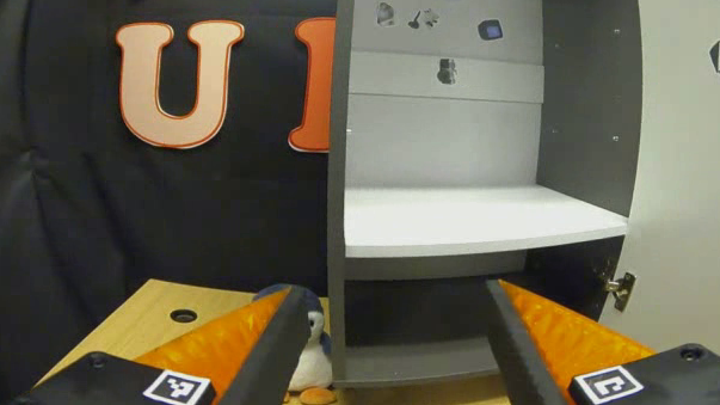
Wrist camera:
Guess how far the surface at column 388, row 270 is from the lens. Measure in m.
0.664
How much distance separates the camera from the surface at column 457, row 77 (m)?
0.599
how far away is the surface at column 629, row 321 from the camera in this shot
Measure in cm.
36.7
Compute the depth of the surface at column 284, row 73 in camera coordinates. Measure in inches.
28.6
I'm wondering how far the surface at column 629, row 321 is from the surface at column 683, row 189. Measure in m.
0.196
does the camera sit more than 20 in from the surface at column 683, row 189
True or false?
false
